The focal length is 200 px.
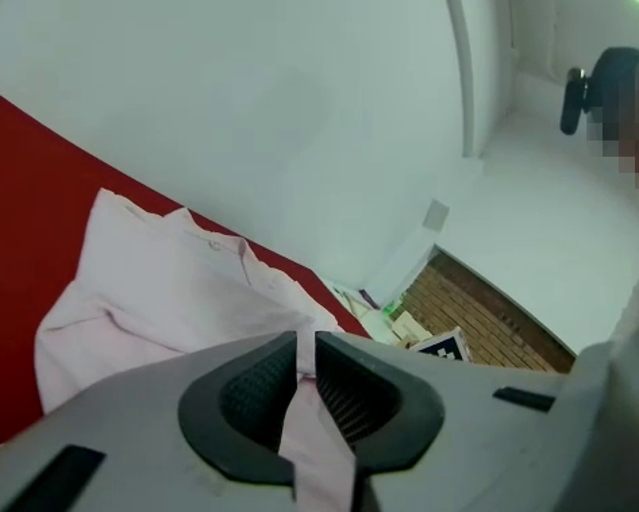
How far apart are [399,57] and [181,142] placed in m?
0.772

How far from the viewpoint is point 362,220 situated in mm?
966

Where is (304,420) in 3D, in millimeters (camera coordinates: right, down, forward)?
(-13, 190, 204)

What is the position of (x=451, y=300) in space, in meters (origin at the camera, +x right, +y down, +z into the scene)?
(1.011, 0.355, 1.439)

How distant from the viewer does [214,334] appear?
8.30 inches

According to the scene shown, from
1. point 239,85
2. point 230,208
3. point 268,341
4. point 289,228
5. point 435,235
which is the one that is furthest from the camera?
point 435,235

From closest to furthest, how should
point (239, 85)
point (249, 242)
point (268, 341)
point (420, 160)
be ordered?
point (268, 341), point (239, 85), point (249, 242), point (420, 160)

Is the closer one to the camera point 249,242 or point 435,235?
point 249,242

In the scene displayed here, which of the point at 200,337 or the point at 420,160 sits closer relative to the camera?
the point at 200,337

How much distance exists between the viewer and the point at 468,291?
4.578 ft

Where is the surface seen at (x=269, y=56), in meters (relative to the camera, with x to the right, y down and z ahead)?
(-0.106, -0.456, 0.331)

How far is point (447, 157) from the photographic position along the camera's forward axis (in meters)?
1.181

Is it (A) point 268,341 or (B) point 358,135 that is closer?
(A) point 268,341

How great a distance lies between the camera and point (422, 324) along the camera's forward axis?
1.493 metres

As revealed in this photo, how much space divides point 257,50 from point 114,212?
44.2 centimetres

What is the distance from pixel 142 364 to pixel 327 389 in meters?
0.145

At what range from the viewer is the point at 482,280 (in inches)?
53.36

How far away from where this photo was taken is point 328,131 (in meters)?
0.562

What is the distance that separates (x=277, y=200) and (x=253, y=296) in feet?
1.190

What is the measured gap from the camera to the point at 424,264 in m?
1.583

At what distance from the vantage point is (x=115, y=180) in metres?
0.265

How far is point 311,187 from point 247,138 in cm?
27.3

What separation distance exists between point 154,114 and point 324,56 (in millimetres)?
450
